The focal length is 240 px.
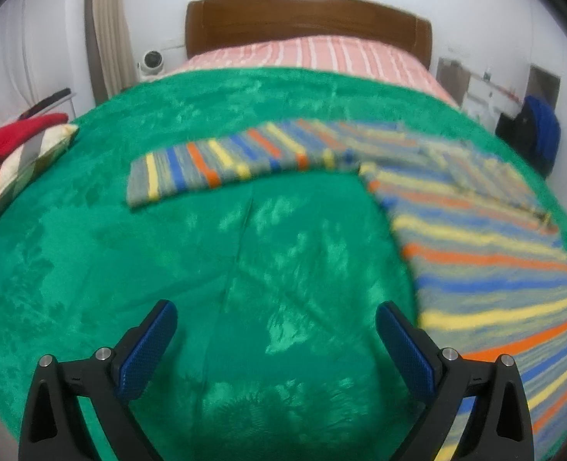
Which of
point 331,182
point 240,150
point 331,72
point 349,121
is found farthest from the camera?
point 331,72

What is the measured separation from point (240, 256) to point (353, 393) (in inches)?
4.13

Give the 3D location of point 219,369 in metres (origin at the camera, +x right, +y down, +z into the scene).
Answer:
(-0.031, 0.068, 0.100)

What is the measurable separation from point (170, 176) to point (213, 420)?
0.683 feet

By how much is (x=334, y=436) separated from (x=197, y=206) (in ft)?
0.593

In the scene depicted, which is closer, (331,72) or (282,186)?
(282,186)

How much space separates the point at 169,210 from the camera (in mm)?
179

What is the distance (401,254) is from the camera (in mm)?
157

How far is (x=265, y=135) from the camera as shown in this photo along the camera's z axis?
0.278 metres

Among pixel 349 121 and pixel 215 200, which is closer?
pixel 215 200

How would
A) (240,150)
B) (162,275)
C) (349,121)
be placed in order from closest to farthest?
(162,275) < (240,150) < (349,121)

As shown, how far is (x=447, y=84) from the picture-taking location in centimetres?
125.5

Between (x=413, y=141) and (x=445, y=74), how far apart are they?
1779mm

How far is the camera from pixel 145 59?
1.324 metres

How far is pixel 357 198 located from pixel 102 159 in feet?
1.055

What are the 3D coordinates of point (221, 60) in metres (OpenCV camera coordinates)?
(-0.366, -1.037, 1.146)

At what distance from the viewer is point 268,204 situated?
18.9cm

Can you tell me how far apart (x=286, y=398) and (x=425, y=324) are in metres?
0.087

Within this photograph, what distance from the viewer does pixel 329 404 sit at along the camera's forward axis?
0.089 meters

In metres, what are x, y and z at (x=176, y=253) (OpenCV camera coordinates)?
(-0.071, 0.015, 0.149)

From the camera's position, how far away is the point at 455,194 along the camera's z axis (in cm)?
21.8

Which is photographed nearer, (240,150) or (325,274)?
(325,274)

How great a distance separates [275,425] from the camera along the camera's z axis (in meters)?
0.082
